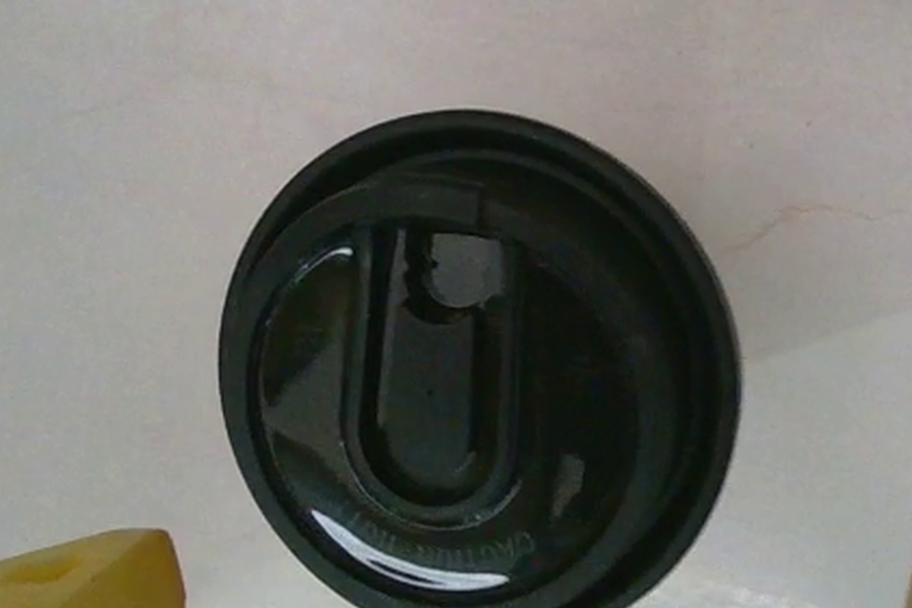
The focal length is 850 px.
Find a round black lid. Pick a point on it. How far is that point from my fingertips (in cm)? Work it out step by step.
Where the fingertips would meet: pixel (547, 574), depth ≈ 9.4 cm
Round black lid: pixel (481, 375), depth ≈ 12.4 cm
Ahead = object depth − fingertip depth = 12.4 − 9.4 = 3.0 cm
Right of the fingertips ≈ -0.9 cm
Down from the fingertips ≈ -1.8 cm
Straight-line distance = √(ahead² + right² + down²) = √(3.0² + (-0.9)² + (-1.8)²) = 3.6 cm
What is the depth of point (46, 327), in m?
0.293
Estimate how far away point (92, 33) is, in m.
0.277
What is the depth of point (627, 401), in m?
0.120
